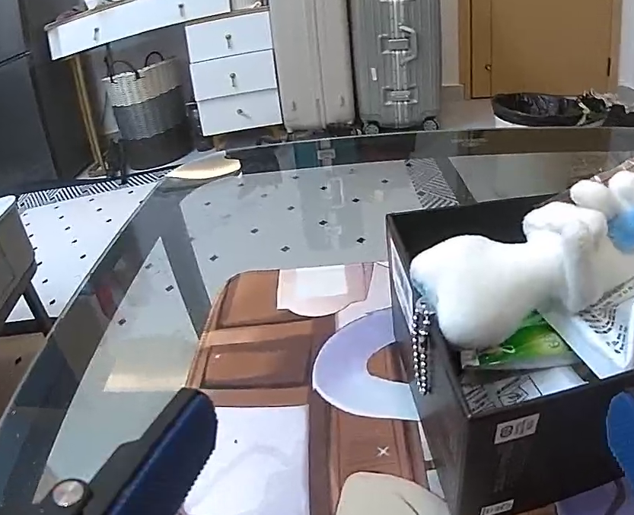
<question>Quick check: how far is the surface at (429,446) from the white dresser at (204,55)? Reply in plain English.</question>
<answer>Straight-line distance, the surface at (429,446) to the white dresser at (204,55): 184cm.</answer>
<question>Depth estimate for the white dresser at (204,55), please. Answer in a sentence.</question>
<answer>In camera coordinates, the white dresser at (204,55) has a depth of 171cm.</answer>
<question>What's the distance to the surface at (429,446) from the camera position? Answer in a sentence.</question>
<answer>In this image, the depth of the surface at (429,446) is roughly 18cm.</answer>
<question>I want to know how far the surface at (106,412) is from the camera. Answer in a sentence.</question>
<answer>The surface at (106,412) has a depth from the camera of 23cm.</answer>
<question>Which sits further from the lens, the surface at (363,52) or the surface at (460,186)? Answer in a sentence.</question>
<answer>Checking the surface at (460,186) against the surface at (363,52), the farther from the camera turns out to be the surface at (363,52).</answer>
<question>In three-dimensional space, how far apart are the surface at (395,98) and the surface at (571,51)? Answer in a sentence.</question>
<answer>The Euclidean distance from the surface at (395,98) to the surface at (571,51) measures 117cm.</answer>
<question>Is the surface at (395,98) further away from the camera than the surface at (571,51)?</question>
<answer>no</answer>
<question>Determine the distance from the surface at (361,26) to the surface at (363,52). Answer in a sentence.</question>
<answer>In the real scene, the surface at (361,26) and the surface at (363,52) are separated by 10cm, point to point.</answer>
